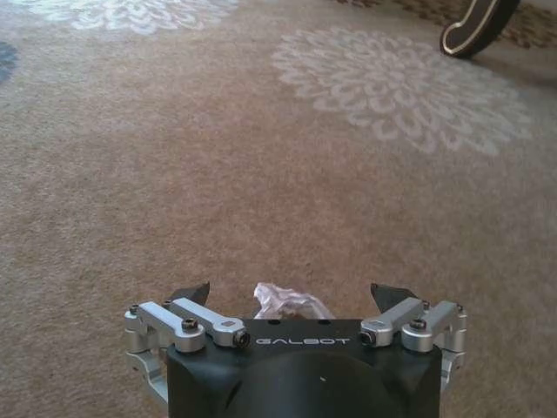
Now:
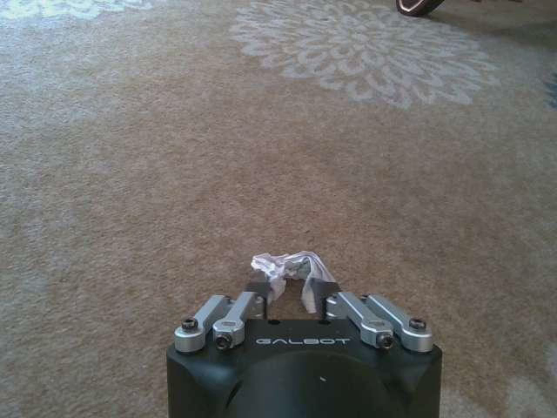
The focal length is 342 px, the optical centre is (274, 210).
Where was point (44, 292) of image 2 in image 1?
[65, 286]
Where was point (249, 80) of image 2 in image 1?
[280, 108]
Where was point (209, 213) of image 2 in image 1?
[220, 234]
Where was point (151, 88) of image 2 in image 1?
[189, 107]
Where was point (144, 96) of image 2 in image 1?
[181, 113]
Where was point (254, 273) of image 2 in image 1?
[251, 298]
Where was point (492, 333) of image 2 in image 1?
[470, 392]
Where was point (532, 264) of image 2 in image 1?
[526, 329]
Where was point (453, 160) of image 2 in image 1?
[466, 212]
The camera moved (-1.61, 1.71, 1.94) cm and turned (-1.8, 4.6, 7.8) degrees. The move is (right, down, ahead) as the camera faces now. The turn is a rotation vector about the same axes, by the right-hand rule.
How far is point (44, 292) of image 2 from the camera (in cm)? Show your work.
In image 1: (65, 286)
Lens distortion: small
Corrected for the turn = (65, 286) rotated by (1.8, -4.6, -7.8) degrees = (40, 309)
Disparity in y = 309 − 292 = 17 px
Pixels from centre = 309 − 210 = 99 px
Depth = (focal length × move down − pixels from centre × move ahead) ÷ disparity = (342 × 1.71 − 99 × 1.94) ÷ 17 = (584.82 − 192.06) ÷ 17 = 392.76 ÷ 17 = 23.1 cm
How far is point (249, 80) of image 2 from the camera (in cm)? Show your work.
In image 1: (280, 108)
Lens distortion: small
Corrected for the turn = (280, 108) rotated by (1.8, -4.6, -7.8) degrees = (238, 98)
Disparity in y = 98 − 80 = 18 px
Pixels from centre = 98 − 210 = -112 px
Depth = (focal length × move down − pixels from centre × move ahead) ÷ disparity = (342 × 1.71 − (-112) × 1.94) ÷ 18 = (584.82 − (-217.28)) ÷ 18 = 802.1 ÷ 18 = 44.6 cm
